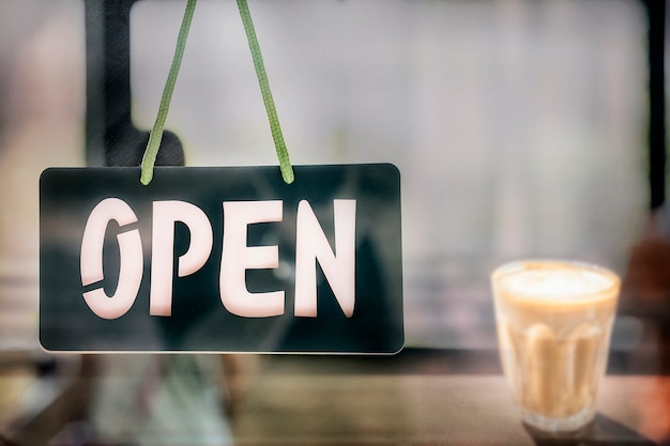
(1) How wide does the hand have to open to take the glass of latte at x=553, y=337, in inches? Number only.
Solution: 2.7
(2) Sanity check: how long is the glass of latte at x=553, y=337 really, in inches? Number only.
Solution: 4.2
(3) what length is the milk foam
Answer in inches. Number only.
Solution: 2.7
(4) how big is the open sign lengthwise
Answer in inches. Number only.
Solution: 9.2
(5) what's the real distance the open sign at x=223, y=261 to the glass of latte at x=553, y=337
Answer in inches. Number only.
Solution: 8.5
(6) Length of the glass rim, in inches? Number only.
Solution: 3.2
